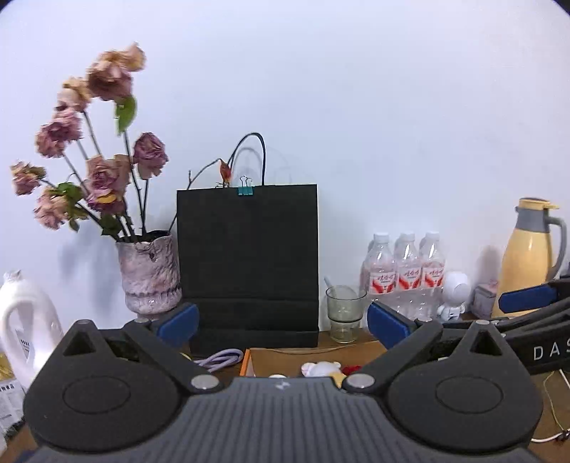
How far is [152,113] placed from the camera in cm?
50.7

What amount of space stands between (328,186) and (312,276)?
7.70 inches

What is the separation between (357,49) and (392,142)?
232 mm

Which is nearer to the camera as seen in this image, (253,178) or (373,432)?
(373,432)

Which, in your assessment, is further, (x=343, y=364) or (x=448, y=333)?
(x=343, y=364)

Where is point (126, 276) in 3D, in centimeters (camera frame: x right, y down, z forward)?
(-30.5, 7.4, 44.8)

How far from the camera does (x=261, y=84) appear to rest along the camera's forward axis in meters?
0.495

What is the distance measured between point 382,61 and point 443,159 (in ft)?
0.868

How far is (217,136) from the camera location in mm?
517

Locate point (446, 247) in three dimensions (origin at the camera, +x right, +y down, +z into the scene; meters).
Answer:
(0.386, 0.022, 0.547)

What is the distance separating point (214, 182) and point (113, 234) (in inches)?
8.92

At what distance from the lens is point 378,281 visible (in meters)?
0.507

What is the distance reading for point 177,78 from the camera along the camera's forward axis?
19.36 inches

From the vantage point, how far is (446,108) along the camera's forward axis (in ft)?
1.600

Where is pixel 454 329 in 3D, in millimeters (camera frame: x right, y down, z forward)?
(66, 36, 83)

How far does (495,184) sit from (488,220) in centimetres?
9.8

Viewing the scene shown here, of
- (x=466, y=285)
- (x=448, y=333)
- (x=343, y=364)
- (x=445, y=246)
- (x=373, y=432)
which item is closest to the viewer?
(x=373, y=432)

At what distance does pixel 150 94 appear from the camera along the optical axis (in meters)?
0.498

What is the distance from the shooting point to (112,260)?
1.880 feet

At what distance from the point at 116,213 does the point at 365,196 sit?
477mm

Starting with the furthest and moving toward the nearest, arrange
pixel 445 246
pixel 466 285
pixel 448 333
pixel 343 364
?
pixel 445 246 > pixel 466 285 > pixel 343 364 > pixel 448 333

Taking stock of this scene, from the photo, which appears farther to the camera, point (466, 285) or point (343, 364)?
point (466, 285)

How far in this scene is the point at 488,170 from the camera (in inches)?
20.04
